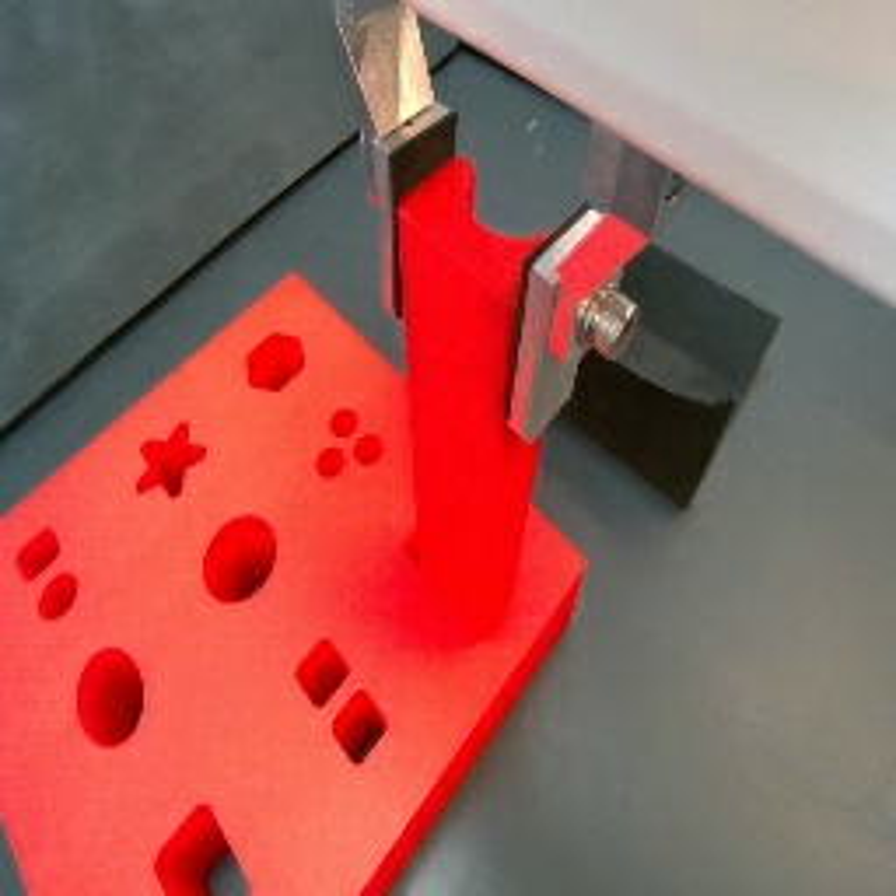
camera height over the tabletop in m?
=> 0.278 meters
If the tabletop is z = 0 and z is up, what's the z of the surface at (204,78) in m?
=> 0.068 meters
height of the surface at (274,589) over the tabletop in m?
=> 0.048 meters
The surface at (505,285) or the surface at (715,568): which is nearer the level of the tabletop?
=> The surface at (715,568)
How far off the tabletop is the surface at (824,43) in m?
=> 0.249 meters
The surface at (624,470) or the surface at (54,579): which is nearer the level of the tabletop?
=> The surface at (624,470)
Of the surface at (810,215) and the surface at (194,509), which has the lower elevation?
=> The surface at (194,509)
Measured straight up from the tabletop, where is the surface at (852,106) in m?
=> 0.246 meters
